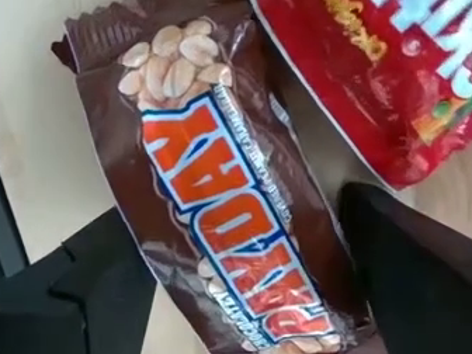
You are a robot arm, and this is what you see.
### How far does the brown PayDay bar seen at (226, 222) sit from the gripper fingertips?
3.3 cm.

